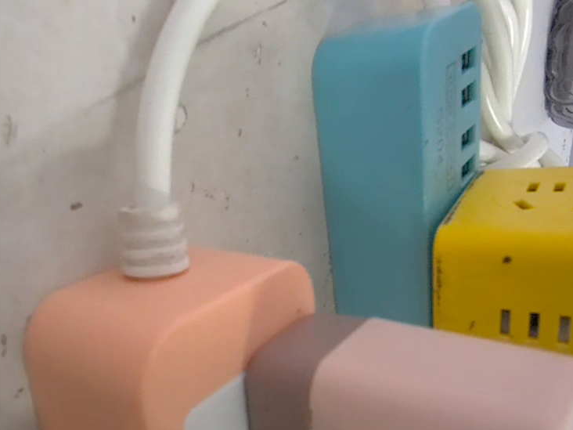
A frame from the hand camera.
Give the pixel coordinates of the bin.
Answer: not in this picture
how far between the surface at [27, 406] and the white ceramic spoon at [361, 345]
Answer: not in the image
